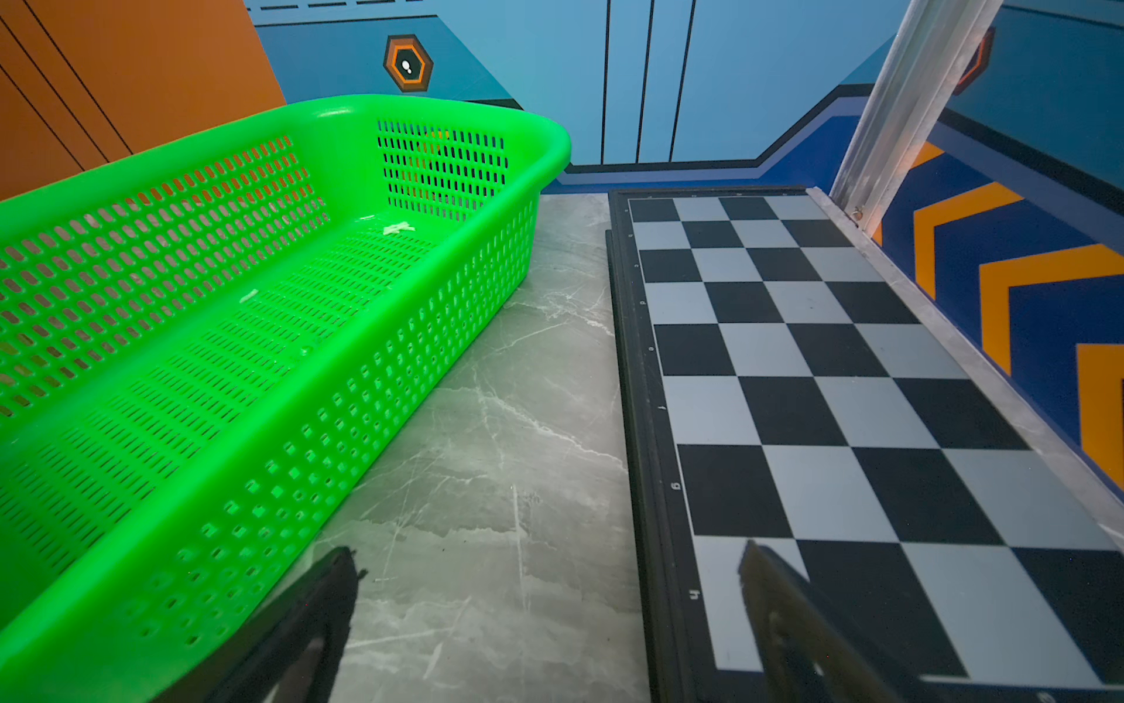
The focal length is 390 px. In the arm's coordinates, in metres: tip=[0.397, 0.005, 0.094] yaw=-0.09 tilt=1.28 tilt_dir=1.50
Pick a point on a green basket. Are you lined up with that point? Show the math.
Green basket: pixel (303, 427)
Going straight down, the gripper lands at: (561, 654)
Gap right in the image ~ -0.095 m
Gap up in the image ~ 0.052 m
Image right, in the arm's axes = (cos(yaw), sin(yaw)) = (cos(-0.09), sin(-0.09)) = (0.996, -0.090)
Image up, in the arm's axes = (-sin(yaw), cos(yaw)) = (0.090, 0.996)
Move = gap right * image right + gap up * image up = -0.095 * (0.996, -0.090) + 0.052 * (0.090, 0.996) = (-0.090, 0.060) m
Goal = tip + move = (0.397, 0.005) + (-0.090, 0.060) = (0.307, 0.065) m
Length of the move = sqrt((-0.090)**2 + 0.060**2) = 0.108 m
Lined up (within 0.02 m)? 0.108 >= 0.02, so no
